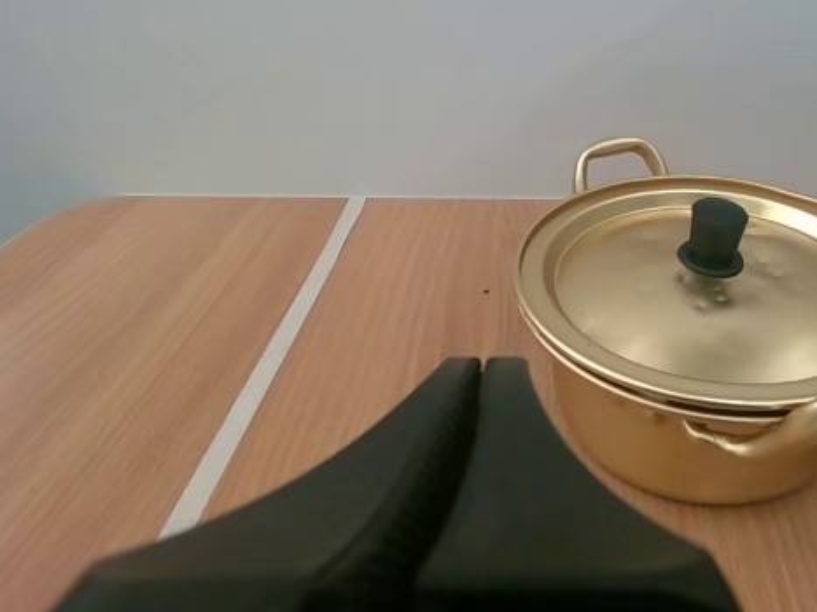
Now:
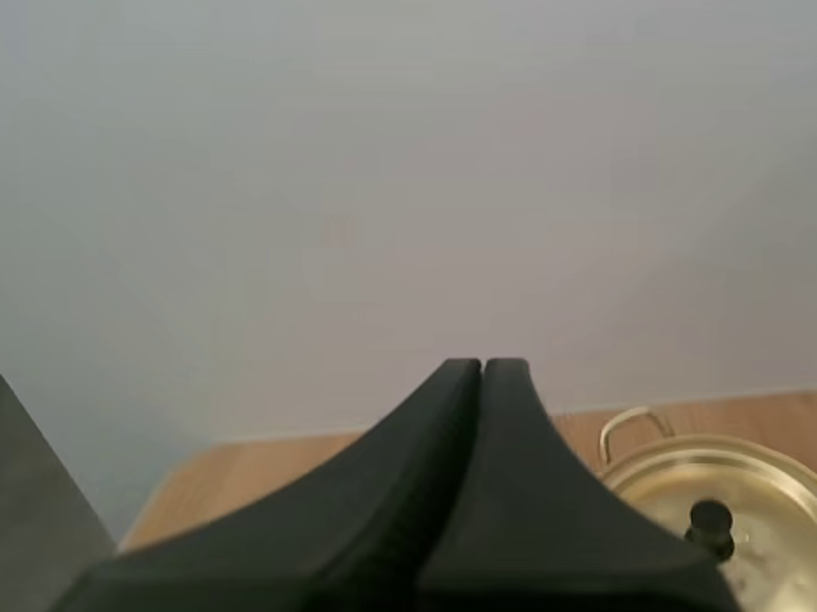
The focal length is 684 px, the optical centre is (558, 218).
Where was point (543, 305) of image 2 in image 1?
[520, 41]
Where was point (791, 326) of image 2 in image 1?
[816, 110]
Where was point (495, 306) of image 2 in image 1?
[462, 36]
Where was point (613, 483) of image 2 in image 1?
[588, 209]
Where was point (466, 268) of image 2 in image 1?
out of view
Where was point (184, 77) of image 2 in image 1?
out of view
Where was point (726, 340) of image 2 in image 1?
[736, 120]
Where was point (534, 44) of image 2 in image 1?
out of view
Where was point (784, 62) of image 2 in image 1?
out of view
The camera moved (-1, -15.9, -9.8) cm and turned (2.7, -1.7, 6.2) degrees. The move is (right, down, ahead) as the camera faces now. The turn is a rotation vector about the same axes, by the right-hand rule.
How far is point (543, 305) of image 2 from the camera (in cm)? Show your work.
In image 1: (520, 41)
Lens distortion: small
Corrected for the turn = (520, 41) rotated by (-2.7, 1.7, -6.2) degrees = (524, 79)
Shift in y = 79 - 305 = -226 px
Pixels from centre = 79 - 218 = -139 px
Depth = (focal length * move down - pixels from centre * move ahead) / shift = (684 * (-15.9) - (-139) * (-9.8)) / (-226) = (-10875.6 - 1362.2) / (-226) = -12237.8 / (-226) = 54.1 cm
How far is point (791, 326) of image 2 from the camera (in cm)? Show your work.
In image 1: (816, 110)
Lens distortion: small
Corrected for the turn = (816, 110) rotated by (-2.7, 1.7, -6.2) degrees = (826, 113)
Shift in y = 113 - 326 = -213 px
Pixels from centre = 113 - 218 = -105 px
Depth = (focal length * move down - pixels from centre * move ahead) / shift = (684 * (-15.9) - (-105) * (-9.8)) / (-213) = (-10875.6 - 1029) / (-213) = -11904.6 / (-213) = 55.9 cm
